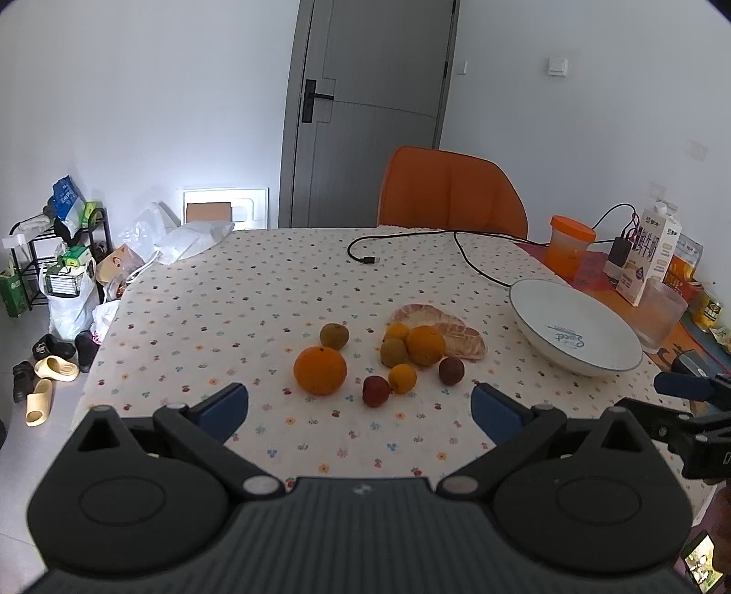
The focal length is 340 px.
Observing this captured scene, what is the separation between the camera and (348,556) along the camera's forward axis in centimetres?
4.2

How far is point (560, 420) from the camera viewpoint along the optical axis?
8.1 centimetres

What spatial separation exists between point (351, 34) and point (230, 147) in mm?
860

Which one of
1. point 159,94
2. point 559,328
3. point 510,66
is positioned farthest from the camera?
point 159,94

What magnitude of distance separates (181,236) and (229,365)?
0.873 ft

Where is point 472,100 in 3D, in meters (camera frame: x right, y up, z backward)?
(0.563, 1.038, -1.436)

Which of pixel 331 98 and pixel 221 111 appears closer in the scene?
pixel 221 111

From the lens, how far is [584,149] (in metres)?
0.898

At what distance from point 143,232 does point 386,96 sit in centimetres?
141.6

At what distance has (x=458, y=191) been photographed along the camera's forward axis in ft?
2.990

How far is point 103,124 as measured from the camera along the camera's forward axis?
117.2cm

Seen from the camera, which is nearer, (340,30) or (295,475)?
(295,475)

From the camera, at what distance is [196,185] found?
1.539 metres

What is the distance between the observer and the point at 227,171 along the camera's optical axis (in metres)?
1.559

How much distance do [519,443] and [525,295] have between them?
15.86 inches

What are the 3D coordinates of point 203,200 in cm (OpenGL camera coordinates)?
(-82.1, 53.7, -156.5)

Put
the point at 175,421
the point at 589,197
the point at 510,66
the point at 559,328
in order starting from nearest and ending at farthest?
the point at 175,421 < the point at 559,328 < the point at 589,197 < the point at 510,66

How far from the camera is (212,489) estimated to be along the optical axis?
0.054 m

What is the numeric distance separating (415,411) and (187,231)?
1.354 feet

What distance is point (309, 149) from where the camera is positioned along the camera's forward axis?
1616mm

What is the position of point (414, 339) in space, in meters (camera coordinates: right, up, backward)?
(0.049, -0.032, -0.315)

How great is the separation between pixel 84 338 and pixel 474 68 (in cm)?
231.1

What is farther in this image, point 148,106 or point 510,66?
point 148,106
